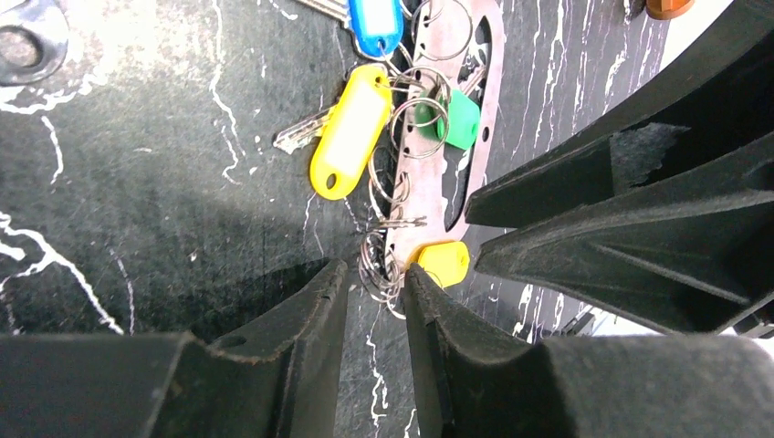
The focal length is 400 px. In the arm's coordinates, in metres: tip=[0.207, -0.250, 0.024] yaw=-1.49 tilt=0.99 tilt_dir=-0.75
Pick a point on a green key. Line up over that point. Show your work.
Green key: at (463, 109)
Where the gripper would land: (352, 262)
Error right in the image ≈ 0.064 m
Error up in the image ≈ 0.059 m
Image right, in the arm's axes = (cos(yaw), sin(yaw)) = (cos(-1.49), sin(-1.49)) = (0.081, -0.997)
Image up, in the arm's axes = (-sin(yaw), cos(yaw)) = (0.997, 0.081)
Move = error right × image right + error up × image up = 0.064 × (0.081, -0.997) + 0.059 × (0.997, 0.081) = (0.064, -0.059) m
Goal = tip + move = (0.207, -0.250) + (0.064, -0.059) = (0.271, -0.309) m
Length of the move = √(0.064² + (-0.059)²) = 0.087 m
Lined up already (within 0.02 m)? 0.087 ≥ 0.02, so no
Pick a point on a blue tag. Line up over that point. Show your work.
Blue tag: at (377, 40)
Where the gripper would land: (352, 262)
Error right in the image ≈ 0.009 m
Error up in the image ≈ 0.082 m
Image right, in the arm's axes = (cos(yaw), sin(yaw)) = (cos(-1.49), sin(-1.49)) = (0.081, -0.997)
Image up, in the arm's axes = (-sin(yaw), cos(yaw)) = (0.997, 0.081)
Move = error right × image right + error up × image up = 0.009 × (0.081, -0.997) + 0.082 × (0.997, 0.081) = (0.082, -0.002) m
Goal = tip + move = (0.207, -0.250) + (0.082, -0.002) = (0.289, -0.252) m
Length of the move = √(0.082² + (-0.002)²) = 0.082 m
Lined up already (within 0.02 m)? 0.082 ≥ 0.02, so no
